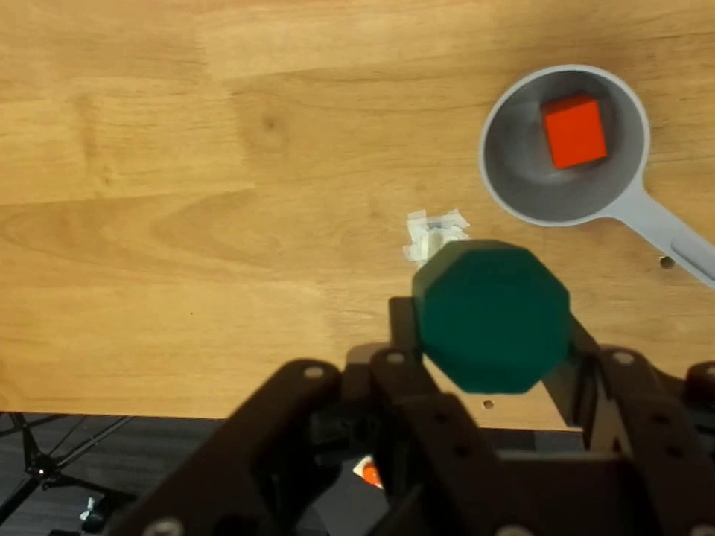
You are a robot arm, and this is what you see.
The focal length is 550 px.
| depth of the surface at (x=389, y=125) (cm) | 36 |
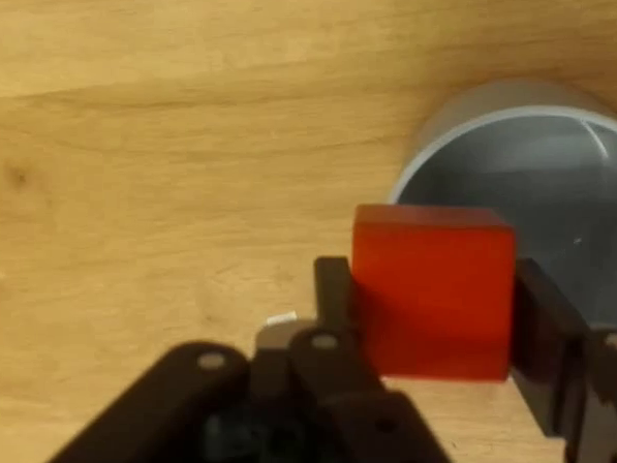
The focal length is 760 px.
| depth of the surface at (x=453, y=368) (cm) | 16 |
